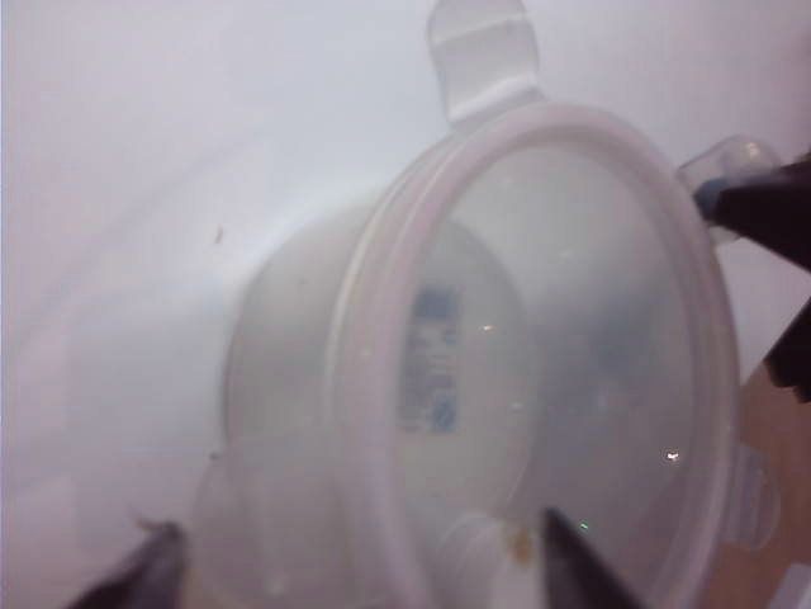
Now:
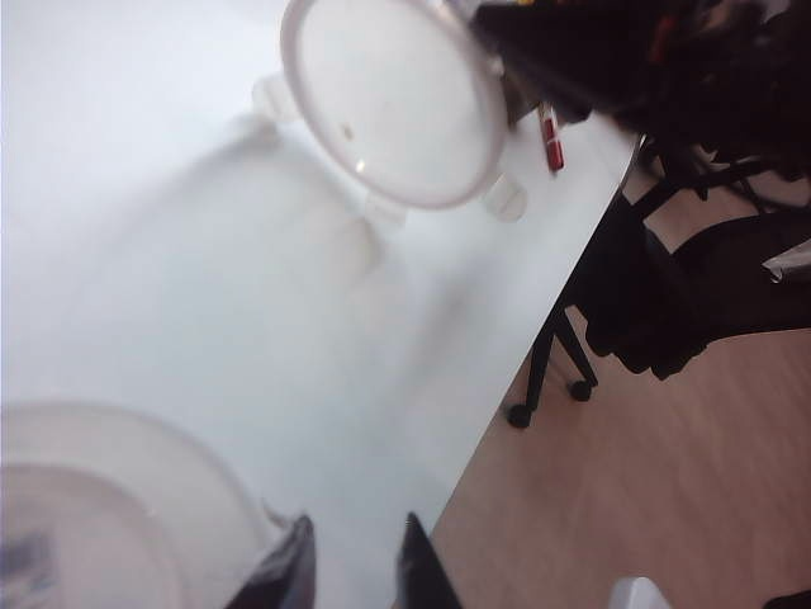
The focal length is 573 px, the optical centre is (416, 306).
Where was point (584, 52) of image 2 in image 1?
moved
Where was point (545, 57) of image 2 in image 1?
moved
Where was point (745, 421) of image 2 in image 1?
out of view
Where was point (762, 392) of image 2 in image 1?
out of view
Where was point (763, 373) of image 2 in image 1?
out of view
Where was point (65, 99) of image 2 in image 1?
out of view
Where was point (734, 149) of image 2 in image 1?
moved
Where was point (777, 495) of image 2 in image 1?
out of view
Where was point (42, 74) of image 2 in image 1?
out of view
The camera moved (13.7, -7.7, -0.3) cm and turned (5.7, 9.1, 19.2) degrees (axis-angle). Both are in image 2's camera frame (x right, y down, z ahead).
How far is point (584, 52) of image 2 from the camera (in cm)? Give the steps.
Match in image 1: it moved, so can't triangulate
Depth ≈ 26.7 cm
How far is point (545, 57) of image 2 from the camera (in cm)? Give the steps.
Match in image 1: it moved, so can't triangulate
Depth ≈ 27.0 cm
